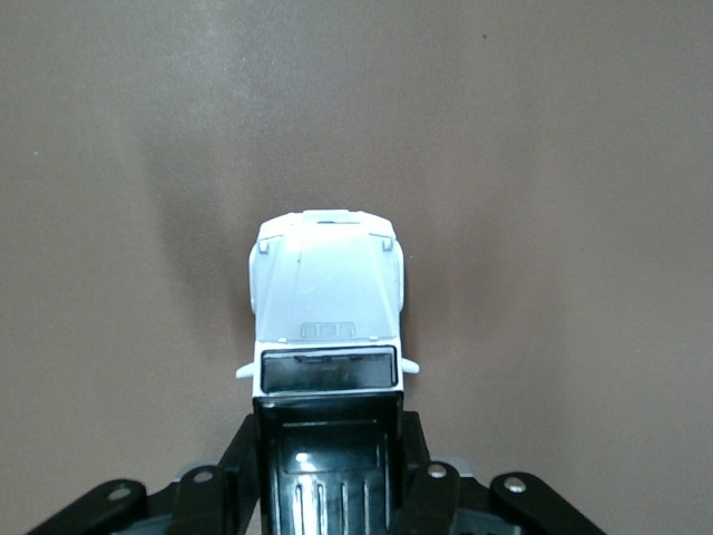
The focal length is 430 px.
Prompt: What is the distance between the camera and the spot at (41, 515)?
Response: 17.3 centimetres

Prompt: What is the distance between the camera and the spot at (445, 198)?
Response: 16.5 centimetres

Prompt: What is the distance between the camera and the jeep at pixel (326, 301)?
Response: 13.3 centimetres

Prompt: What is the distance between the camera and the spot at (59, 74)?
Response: 14.9 centimetres

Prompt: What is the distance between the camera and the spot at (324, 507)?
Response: 12.8 centimetres

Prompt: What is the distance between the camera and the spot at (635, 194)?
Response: 17.1 centimetres

